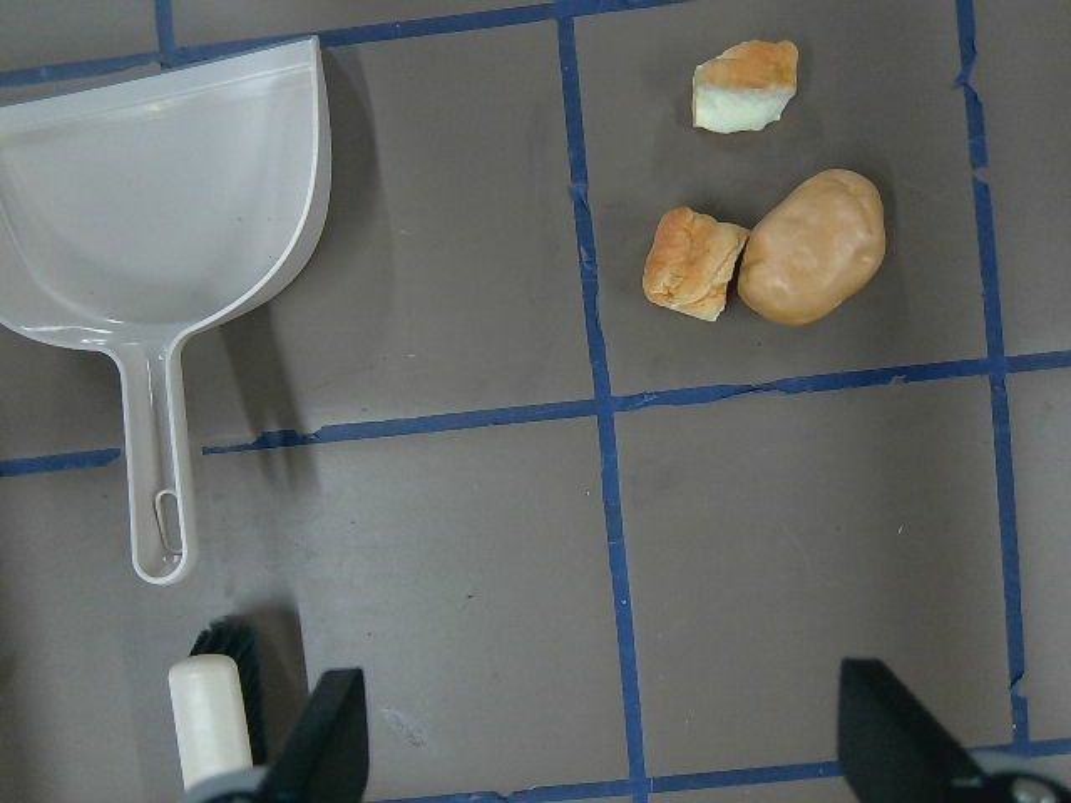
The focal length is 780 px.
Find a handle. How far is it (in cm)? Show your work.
Pixel: (154, 402)
Edges: (146, 346), (166, 583)
Apparent size = √((166 − 146)² + (583 − 346)²) = 238 px
Actual size ≈ 12.5 cm
Distance = focal length × actual size ÷ apparent size = 780 × 12.5 ÷ 238 = 41.0 cm
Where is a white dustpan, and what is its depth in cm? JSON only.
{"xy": [164, 196], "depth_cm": 47.2}
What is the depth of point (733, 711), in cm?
48.0
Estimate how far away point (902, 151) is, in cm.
46.0
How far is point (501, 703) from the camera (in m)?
0.483
